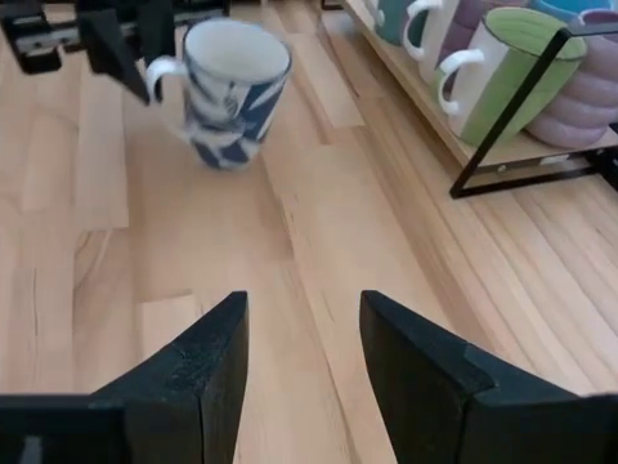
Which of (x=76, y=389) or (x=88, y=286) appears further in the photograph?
(x=88, y=286)

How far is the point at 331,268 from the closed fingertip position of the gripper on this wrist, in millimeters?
265

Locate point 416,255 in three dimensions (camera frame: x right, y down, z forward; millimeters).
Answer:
(99, 22, 398)

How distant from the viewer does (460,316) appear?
36.7cm

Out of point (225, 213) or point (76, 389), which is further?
point (225, 213)

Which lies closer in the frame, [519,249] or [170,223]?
[170,223]

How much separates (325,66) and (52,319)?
448 millimetres

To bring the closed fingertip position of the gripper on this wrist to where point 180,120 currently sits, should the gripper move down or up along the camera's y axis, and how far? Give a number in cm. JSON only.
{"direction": "up", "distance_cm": 11.3}

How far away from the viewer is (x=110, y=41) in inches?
12.16

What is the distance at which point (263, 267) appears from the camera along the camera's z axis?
36.1 cm

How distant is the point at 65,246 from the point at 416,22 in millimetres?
417

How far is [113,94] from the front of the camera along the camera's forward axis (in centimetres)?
46.3

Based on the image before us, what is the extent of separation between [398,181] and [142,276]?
27.7 centimetres

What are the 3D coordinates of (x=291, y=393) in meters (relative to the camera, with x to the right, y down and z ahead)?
(-0.013, 0.118, 0.302)

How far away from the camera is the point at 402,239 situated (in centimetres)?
40.8

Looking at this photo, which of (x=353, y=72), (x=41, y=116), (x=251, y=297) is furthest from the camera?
(x=353, y=72)

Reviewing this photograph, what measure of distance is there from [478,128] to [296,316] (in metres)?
0.250

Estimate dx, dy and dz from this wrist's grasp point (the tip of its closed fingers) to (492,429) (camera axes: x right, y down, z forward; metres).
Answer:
(0.024, 0.007, -0.053)

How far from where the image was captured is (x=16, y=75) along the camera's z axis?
454 millimetres

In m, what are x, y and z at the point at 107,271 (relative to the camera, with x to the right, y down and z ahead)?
(-0.168, 0.033, 0.331)

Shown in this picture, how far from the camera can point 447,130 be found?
442mm

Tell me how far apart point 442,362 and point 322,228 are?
330mm

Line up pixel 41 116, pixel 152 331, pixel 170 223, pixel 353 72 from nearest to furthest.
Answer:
pixel 152 331
pixel 170 223
pixel 41 116
pixel 353 72

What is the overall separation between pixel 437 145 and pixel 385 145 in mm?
63

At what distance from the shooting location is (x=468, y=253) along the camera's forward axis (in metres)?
0.410

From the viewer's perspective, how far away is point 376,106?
0.526 m

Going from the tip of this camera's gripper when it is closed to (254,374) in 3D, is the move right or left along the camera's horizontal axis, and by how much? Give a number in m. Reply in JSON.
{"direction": "left", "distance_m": 0.041}
